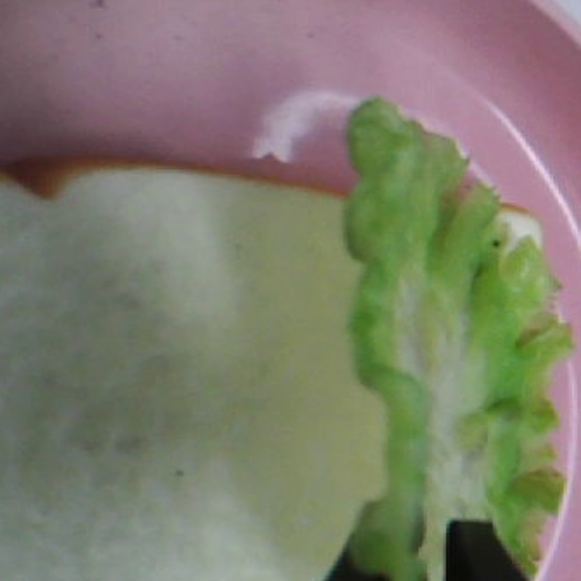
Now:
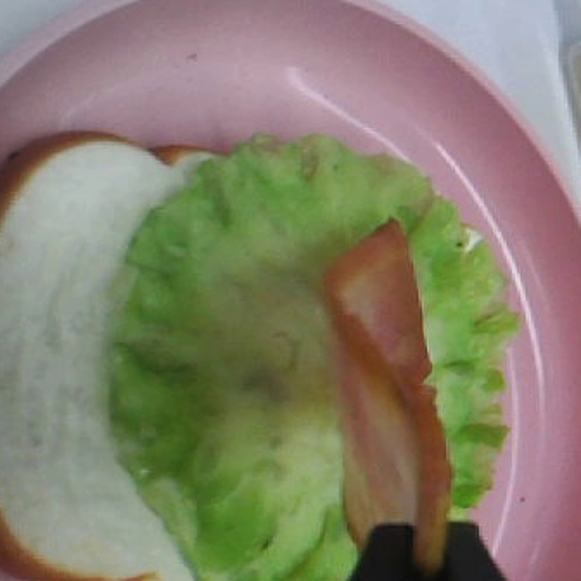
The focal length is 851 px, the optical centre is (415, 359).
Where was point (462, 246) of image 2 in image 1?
[501, 246]
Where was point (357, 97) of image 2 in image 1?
[357, 34]
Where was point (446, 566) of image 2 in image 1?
on the gripper
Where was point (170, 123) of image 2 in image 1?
[72, 107]
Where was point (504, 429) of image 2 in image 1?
[564, 488]
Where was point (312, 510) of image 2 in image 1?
out of view
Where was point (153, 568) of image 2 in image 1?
out of view
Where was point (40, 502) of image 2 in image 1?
out of view
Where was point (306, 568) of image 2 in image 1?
out of view
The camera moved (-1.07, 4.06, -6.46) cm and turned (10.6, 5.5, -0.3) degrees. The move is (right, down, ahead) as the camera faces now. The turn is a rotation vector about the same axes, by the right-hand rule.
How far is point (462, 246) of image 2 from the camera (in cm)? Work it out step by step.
Match in image 1: (501, 246)
Lens distortion: small
With the camera's turn undone = (501, 246) rotated by (-10.6, -5.5, 0.3) degrees = (419, 405)
Parallax in y = 405 - 246 = 159 px
Pixels from centre = 405 - 359 = 46 px
Depth = (focal length * move down - pixels from centre * move ahead) / parallax = (851 * 4.06 - 46 * (-6.46)) / 159 = (3455.06 - (-297.16)) / 159 = 3752.22 / 159 = 23.6 cm
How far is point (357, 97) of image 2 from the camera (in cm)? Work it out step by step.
Match in image 1: (357, 34)
Lens distortion: small
With the camera's turn undone = (357, 34) rotated by (-10.6, -5.5, 0.3) degrees = (280, 201)
Parallax in y = 201 - 97 = 104 px
Pixels from centre = 201 - 359 = -158 px
Depth = (focal length * move down - pixels from centre * move ahead) / parallax = (851 * 4.06 - (-158) * (-6.46)) / 104 = (3455.06 - 1020.68) / 104 = 2434.38 / 104 = 23.4 cm
